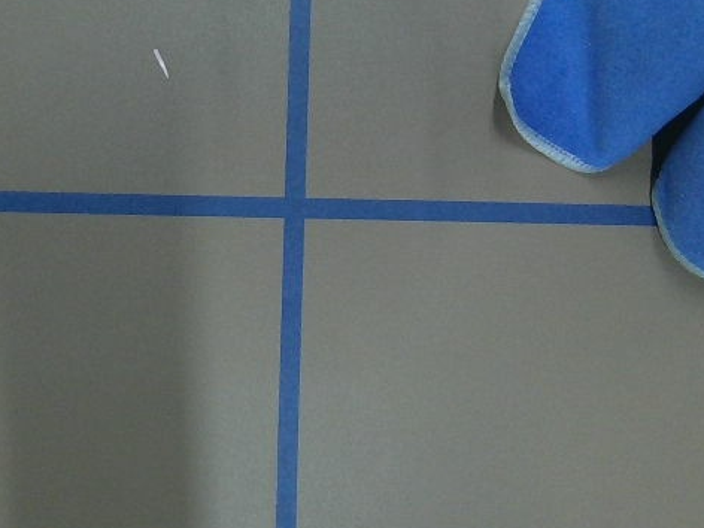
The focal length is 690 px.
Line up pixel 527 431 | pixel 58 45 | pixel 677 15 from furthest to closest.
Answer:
pixel 527 431 > pixel 58 45 > pixel 677 15

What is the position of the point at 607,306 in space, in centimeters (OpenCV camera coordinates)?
(12.5, 2.1, 34.9)

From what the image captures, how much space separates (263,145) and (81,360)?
0.137m

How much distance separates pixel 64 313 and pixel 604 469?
0.277 metres

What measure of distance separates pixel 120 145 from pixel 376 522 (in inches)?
8.81

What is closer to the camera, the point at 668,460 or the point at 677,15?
the point at 677,15

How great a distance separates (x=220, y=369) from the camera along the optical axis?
1.097 ft

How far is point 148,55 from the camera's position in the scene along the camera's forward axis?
0.324 metres

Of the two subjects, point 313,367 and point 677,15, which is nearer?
point 677,15

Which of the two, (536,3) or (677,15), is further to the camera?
(536,3)

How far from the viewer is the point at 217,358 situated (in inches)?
13.15

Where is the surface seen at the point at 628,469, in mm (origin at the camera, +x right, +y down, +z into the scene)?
(137, 102, 354)

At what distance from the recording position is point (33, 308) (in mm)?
326

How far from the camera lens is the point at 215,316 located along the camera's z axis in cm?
33.3

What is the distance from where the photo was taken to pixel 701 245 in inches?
12.72

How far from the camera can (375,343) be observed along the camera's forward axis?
13.38 inches

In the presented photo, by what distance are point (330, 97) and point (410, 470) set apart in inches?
7.37

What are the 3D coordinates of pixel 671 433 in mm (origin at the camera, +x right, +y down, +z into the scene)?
(159, 84, 355)

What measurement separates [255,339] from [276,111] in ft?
0.365

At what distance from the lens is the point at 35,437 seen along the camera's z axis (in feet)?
1.079

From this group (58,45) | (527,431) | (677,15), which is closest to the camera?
(677,15)

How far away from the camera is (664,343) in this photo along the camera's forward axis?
13.86 inches

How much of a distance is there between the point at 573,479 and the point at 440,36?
0.228m
